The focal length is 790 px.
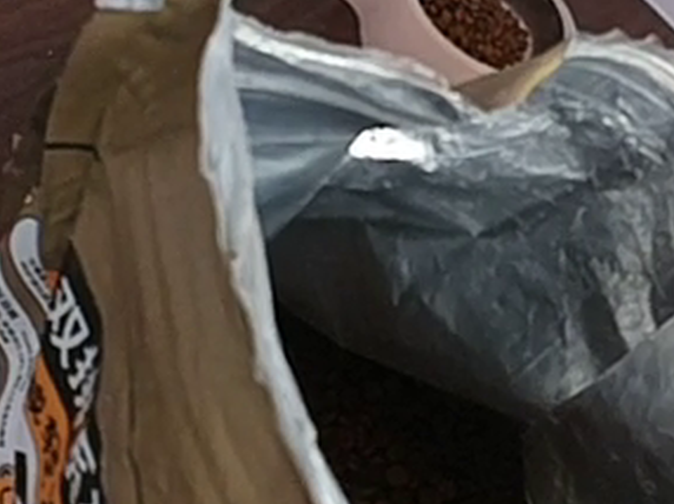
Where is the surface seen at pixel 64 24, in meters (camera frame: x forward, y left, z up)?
(0.469, 0.175, 0.139)

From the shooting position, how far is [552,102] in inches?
6.21

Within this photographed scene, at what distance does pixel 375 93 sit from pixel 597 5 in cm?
59.7

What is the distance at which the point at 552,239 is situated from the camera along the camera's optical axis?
18.8 centimetres

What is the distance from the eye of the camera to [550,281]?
0.638 ft

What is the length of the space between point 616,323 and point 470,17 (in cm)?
39.3

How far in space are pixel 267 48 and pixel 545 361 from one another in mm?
129

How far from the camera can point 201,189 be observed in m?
0.094

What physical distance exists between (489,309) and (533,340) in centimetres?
1.5

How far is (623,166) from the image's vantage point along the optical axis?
0.175 m

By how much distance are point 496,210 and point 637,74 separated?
0.150 feet

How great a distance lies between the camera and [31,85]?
44.3 cm

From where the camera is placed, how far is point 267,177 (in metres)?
0.135

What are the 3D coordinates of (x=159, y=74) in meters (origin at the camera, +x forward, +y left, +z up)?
(0.106, 0.025, 0.024)

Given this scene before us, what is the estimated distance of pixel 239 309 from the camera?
0.288 ft

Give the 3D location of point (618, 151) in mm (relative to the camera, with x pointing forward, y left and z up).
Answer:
(173, -64, 23)

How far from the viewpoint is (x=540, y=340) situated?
0.671 ft
